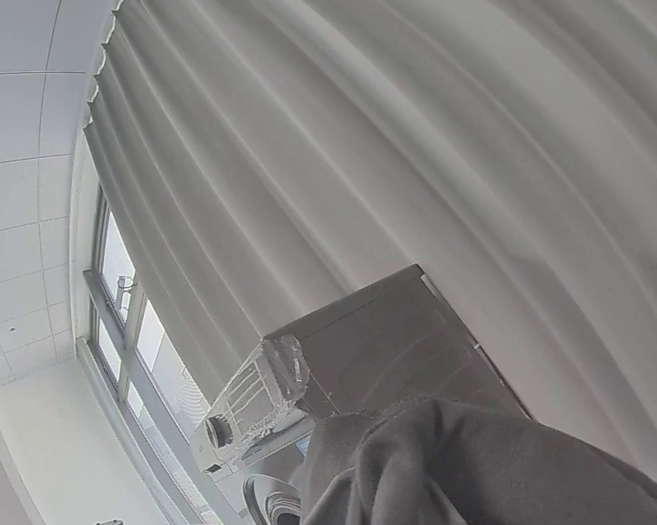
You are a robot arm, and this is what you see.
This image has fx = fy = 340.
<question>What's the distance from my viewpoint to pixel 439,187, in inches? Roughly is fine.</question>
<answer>28in</answer>
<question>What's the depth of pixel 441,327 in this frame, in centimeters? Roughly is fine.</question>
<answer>61cm</answer>
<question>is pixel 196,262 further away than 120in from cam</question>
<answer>no</answer>
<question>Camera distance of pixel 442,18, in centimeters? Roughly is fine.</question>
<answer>59cm</answer>
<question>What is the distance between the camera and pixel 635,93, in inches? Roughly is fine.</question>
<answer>16in</answer>
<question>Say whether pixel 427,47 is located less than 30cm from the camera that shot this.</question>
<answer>no</answer>
